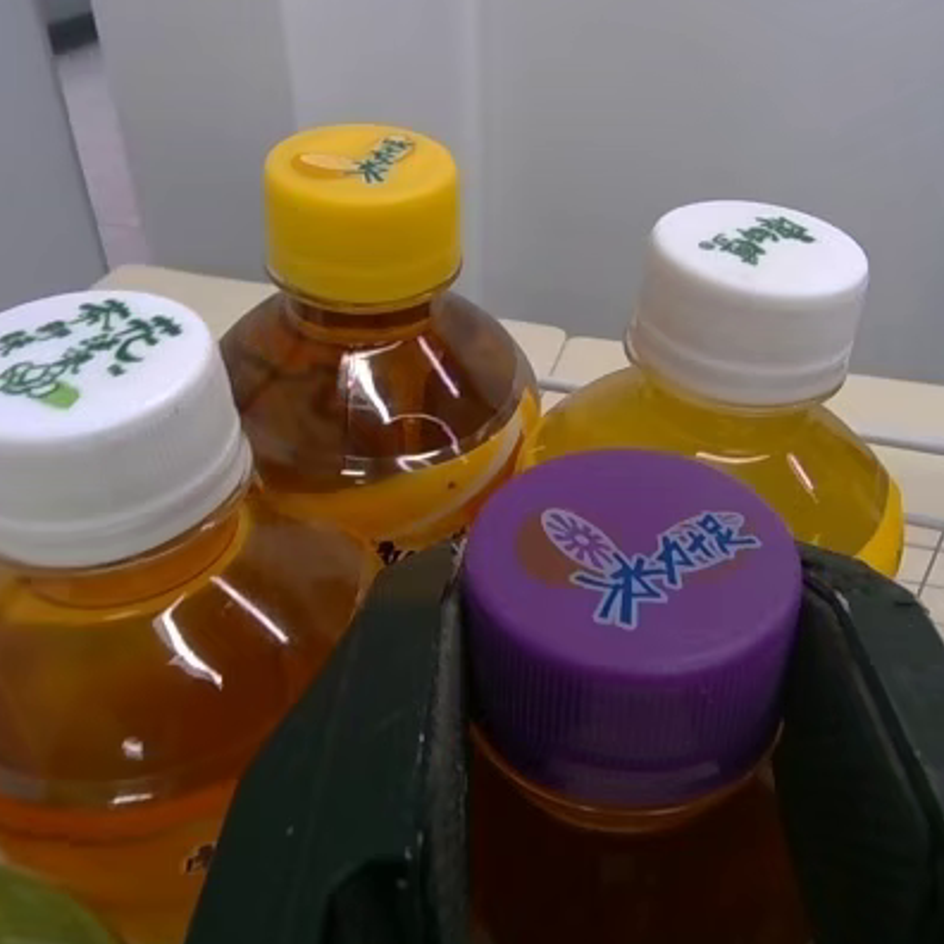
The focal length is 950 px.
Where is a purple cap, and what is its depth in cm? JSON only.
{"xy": [630, 575], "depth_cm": 8.2}
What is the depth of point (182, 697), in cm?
11.4
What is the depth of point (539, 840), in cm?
8.9
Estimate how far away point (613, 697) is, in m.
0.075
